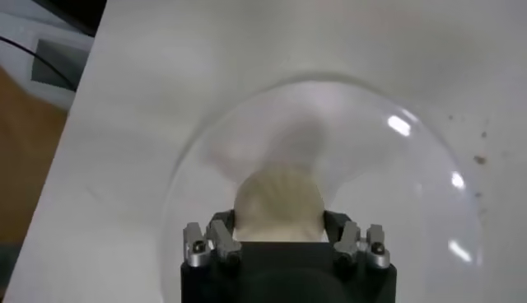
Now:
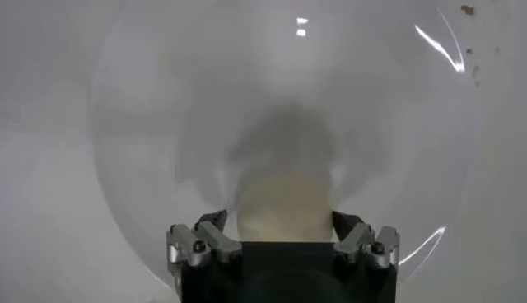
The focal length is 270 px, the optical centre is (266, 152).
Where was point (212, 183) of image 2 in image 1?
hidden
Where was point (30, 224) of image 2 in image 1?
[87, 285]
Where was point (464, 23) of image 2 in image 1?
[471, 171]
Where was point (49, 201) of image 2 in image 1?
[107, 267]
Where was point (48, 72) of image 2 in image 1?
[131, 162]
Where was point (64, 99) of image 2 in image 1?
[139, 184]
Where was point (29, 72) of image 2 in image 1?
[117, 159]
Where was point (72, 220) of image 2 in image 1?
[122, 287]
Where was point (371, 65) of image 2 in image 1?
[390, 196]
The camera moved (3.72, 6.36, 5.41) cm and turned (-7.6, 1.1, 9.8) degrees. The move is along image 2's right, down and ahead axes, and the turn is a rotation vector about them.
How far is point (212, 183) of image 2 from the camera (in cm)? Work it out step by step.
Same point in image 1: hidden, so can't triangulate
Depth by eye ≈ 23.3 cm
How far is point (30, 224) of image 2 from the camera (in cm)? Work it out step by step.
Same point in image 1: (87, 285)
Lens distortion: small
Without the rotation = (87, 285) rotated by (7.6, -1.1, -9.8) degrees = (112, 271)
Disparity in x = 112 − 30 = 82 px
Pixels from centre = 112 − 266 = -154 px
Depth = (focal length × move right − pixels from centre × move ahead) / disparity = (270 × 3.72 − (-154) × 5.41) / 82 = (1004.4 − (-833.14)) / 82 = 1837.54 / 82 = 22.4 cm
